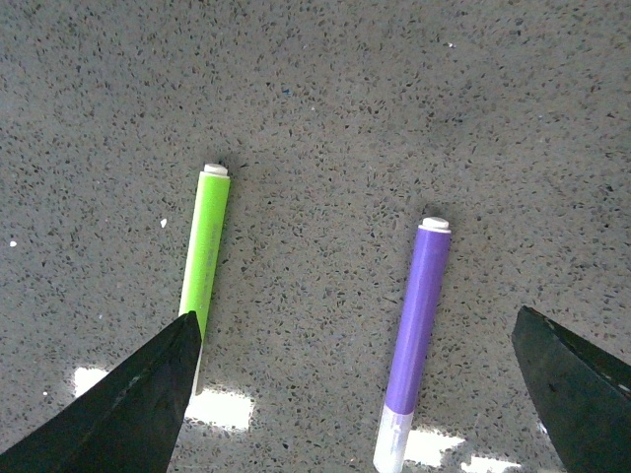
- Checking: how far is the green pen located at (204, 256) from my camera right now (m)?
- 0.20 metres.
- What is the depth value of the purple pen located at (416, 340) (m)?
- 0.19 metres.
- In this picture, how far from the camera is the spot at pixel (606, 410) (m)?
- 0.07 metres.
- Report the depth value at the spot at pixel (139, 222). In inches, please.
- 8 inches.
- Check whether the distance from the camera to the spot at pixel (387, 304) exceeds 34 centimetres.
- No.
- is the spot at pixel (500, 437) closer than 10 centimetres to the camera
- No.
